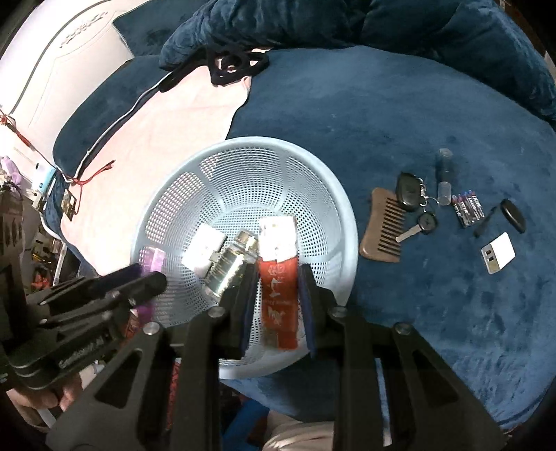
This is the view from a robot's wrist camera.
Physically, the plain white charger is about 6.4cm in length.
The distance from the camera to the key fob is 23.1cm.
